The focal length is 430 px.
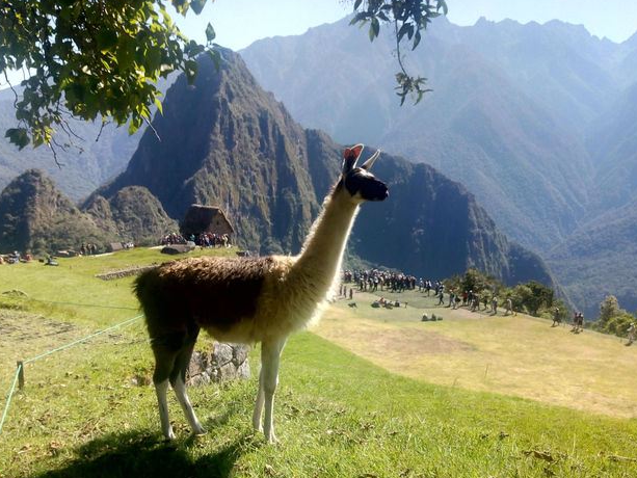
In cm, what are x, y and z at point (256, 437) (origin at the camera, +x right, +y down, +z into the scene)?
(-61, 196, 421)

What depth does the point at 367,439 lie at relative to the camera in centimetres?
433

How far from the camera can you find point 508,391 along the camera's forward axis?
12.7 metres

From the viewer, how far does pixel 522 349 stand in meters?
18.7

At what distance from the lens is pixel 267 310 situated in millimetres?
4115

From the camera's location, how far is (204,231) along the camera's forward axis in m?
44.9

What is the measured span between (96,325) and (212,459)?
620 cm

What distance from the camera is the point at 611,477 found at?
3695 mm

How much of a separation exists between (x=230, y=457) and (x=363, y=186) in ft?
9.05

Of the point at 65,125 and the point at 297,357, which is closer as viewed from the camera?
the point at 65,125

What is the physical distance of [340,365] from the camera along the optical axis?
494 inches

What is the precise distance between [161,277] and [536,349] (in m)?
18.8

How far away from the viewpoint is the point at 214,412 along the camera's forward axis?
4963 millimetres

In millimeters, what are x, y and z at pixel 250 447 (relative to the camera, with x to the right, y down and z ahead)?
(-634, 1955, 4014)

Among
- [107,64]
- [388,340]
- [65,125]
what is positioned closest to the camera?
[107,64]

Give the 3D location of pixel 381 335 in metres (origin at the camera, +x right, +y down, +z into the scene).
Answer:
(3.05, 4.63, 20.53)

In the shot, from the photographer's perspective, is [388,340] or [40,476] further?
[388,340]

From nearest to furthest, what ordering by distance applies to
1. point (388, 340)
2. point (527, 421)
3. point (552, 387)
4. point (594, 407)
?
point (527, 421) < point (594, 407) < point (552, 387) < point (388, 340)

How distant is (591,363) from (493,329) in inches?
255

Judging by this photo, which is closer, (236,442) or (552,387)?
(236,442)

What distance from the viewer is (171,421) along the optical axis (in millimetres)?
4548

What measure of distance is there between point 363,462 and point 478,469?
38.6 inches

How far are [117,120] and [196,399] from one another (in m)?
3.81
